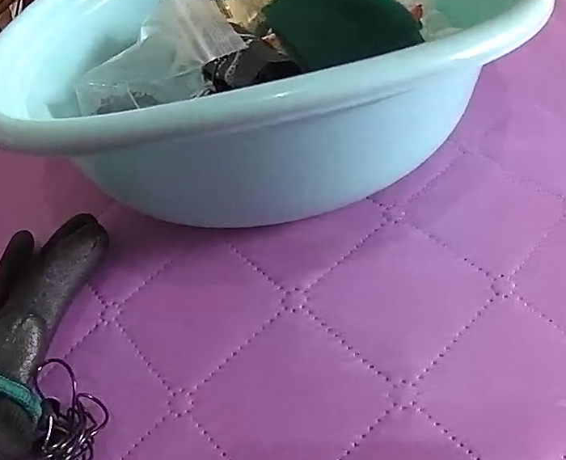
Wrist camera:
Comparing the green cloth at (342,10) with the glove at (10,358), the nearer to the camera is the glove.
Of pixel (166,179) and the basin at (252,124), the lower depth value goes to the basin at (252,124).
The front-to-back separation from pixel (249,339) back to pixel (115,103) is four centimetres.
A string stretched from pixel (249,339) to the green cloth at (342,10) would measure sixteen centimetres.
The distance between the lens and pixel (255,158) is sixteen centimetres.
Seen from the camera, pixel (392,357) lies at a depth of seventeen centimetres.
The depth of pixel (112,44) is twenty-nine centimetres.
